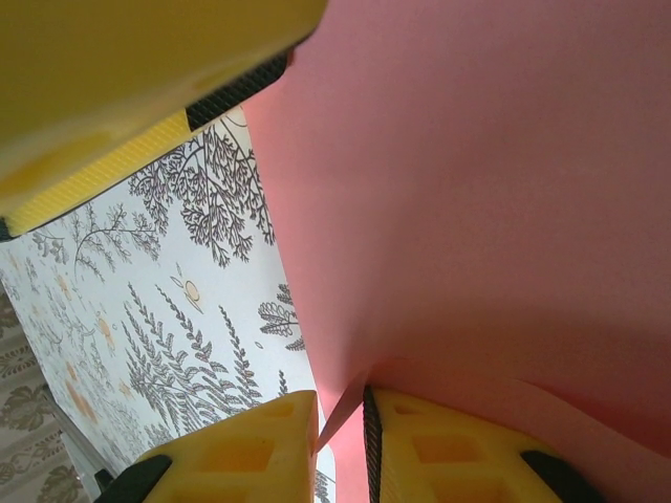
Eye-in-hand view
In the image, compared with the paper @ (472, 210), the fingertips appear lower.
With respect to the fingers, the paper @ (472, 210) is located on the right.
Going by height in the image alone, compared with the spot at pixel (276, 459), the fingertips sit higher.
